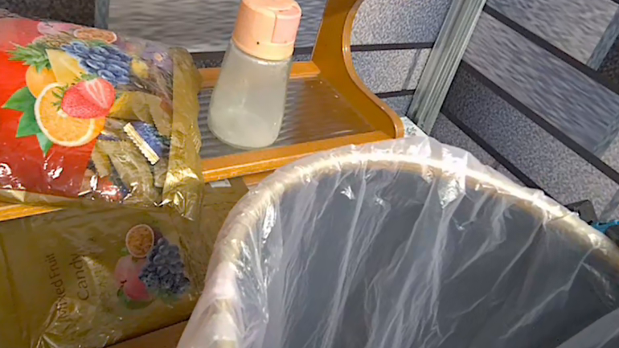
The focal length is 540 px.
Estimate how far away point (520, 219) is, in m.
0.301
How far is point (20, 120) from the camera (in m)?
0.335
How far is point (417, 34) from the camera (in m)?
0.883
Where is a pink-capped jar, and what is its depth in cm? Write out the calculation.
Location: (256, 67)
Endpoints: (223, 64), (288, 75)
Apparent span = sqrt((288 - 223)^2 + (75 - 64)^2) = 66 px
Actual span ≈ 5.3 cm
Distance = focal length * actual span / apparent span = 540 * 5.3 / 66 = 43.4 cm
